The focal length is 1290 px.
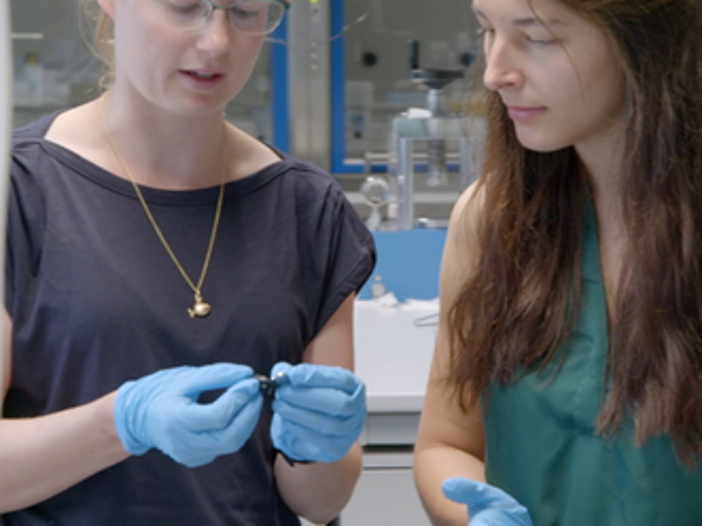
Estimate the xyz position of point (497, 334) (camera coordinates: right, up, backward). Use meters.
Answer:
(0.14, -0.07, -1.25)

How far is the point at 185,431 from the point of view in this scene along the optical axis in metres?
1.08

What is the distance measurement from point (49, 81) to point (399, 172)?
171 cm

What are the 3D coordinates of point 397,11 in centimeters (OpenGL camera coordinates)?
(15, 83, -425)

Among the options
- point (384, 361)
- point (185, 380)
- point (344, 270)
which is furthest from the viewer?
point (384, 361)

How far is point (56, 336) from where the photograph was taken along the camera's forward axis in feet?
3.97

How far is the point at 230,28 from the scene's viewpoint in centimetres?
120

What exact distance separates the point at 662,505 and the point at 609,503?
47 mm

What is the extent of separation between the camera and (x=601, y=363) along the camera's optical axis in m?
1.21

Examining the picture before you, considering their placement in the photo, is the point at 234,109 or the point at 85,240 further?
the point at 234,109

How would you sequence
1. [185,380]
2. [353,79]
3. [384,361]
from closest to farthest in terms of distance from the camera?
[185,380] < [384,361] < [353,79]

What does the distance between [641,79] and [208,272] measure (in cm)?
45

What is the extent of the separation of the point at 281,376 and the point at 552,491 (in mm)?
281

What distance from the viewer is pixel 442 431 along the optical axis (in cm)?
135

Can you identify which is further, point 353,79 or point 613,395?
point 353,79

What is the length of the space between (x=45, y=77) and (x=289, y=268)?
3.12 metres

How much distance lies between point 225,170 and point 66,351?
0.25m

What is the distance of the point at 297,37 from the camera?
4.13 m

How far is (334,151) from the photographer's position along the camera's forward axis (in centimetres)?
422

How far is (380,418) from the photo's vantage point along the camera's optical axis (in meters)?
2.27

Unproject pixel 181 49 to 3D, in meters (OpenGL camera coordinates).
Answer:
(-0.16, 0.20, -1.19)

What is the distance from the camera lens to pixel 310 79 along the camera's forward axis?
414 centimetres

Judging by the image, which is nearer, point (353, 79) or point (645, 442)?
point (645, 442)
